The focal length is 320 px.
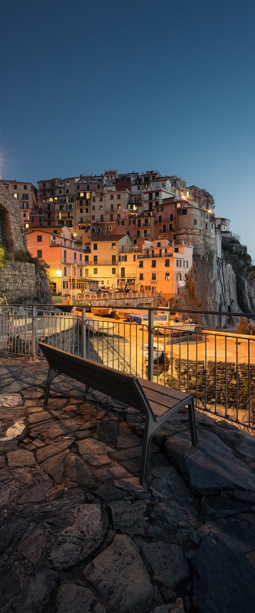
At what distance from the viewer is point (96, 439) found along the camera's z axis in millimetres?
3482

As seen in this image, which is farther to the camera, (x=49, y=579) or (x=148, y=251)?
(x=148, y=251)

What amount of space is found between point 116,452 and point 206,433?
3.63ft

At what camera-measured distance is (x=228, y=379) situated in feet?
58.6

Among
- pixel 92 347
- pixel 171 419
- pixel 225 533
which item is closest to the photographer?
pixel 225 533

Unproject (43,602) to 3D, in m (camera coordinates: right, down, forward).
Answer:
(-0.43, 1.53, 1.63)

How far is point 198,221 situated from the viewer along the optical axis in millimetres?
64688

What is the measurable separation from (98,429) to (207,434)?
1.27 meters

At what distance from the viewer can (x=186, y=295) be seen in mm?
56031

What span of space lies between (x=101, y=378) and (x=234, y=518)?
1555 millimetres

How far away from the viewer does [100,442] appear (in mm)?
3424

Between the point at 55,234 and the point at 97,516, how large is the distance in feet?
169

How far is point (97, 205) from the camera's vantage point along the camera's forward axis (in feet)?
255

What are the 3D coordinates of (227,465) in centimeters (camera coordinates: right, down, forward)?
(94, 150, 297)

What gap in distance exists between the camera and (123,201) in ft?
249

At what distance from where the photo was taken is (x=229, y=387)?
1717 cm

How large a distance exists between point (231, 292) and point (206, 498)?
69.8 m

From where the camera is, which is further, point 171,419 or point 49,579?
point 171,419

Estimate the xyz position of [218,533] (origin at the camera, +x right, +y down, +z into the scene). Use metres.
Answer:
(0.62, 1.55, 2.15)

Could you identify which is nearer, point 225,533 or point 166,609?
point 166,609

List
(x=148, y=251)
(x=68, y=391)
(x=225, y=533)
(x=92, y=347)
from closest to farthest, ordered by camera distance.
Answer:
(x=225, y=533), (x=68, y=391), (x=92, y=347), (x=148, y=251)

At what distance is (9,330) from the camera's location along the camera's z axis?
10.3m

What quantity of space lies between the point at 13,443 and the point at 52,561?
5.76 ft
